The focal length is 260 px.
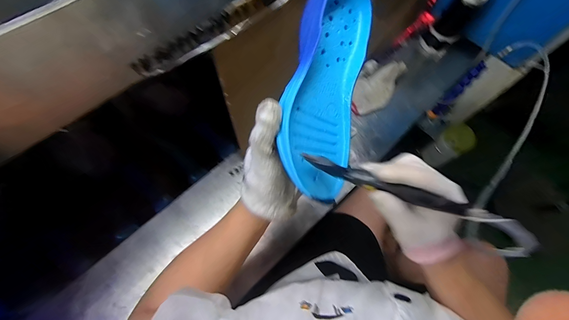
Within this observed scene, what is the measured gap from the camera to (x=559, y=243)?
156.5 centimetres

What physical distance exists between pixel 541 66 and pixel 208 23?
605 millimetres

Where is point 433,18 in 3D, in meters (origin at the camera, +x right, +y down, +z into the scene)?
(0.419, -0.400, 0.744)

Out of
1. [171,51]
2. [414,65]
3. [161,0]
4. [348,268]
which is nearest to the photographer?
[171,51]

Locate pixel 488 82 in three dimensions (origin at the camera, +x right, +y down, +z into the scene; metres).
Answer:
(0.580, -0.221, 0.750)

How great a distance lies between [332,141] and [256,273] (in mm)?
355

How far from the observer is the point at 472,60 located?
0.73m

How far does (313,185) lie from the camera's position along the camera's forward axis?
10.92 inches

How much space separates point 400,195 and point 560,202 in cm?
141.1

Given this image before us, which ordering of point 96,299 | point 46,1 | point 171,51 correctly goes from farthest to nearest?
point 96,299 > point 171,51 > point 46,1

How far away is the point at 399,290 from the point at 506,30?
73.5cm

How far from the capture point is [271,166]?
28.3cm

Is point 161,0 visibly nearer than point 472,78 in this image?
Yes

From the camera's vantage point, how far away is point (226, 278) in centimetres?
30.3

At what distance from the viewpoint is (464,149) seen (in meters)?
0.66

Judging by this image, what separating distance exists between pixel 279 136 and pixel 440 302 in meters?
0.27

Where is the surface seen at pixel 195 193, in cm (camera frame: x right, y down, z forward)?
(-18.0, 6.9, 53.7)

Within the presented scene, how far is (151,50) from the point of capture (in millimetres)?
264

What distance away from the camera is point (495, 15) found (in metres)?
0.66

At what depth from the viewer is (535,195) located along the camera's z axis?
122.4cm

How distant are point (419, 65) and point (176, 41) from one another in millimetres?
690

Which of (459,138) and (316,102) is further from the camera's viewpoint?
(459,138)

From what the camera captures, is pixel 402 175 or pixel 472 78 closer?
pixel 402 175
